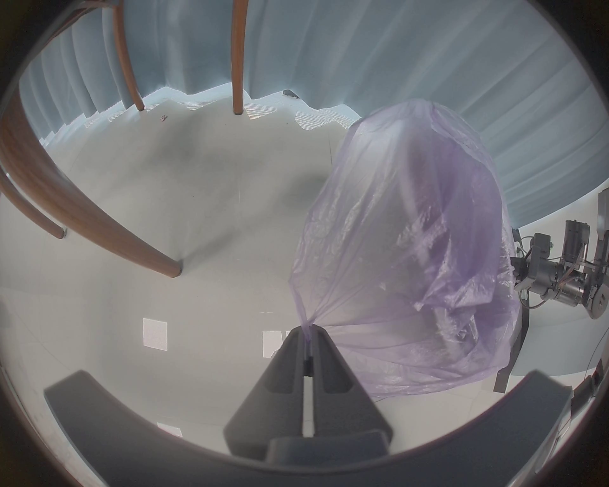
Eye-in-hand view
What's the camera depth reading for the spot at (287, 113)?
413mm
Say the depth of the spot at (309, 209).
344mm
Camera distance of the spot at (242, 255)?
282mm
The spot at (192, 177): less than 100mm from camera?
No
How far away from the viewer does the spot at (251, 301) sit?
266mm
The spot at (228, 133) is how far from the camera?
340mm
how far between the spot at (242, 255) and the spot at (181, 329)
170mm
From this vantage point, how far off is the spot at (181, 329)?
219mm
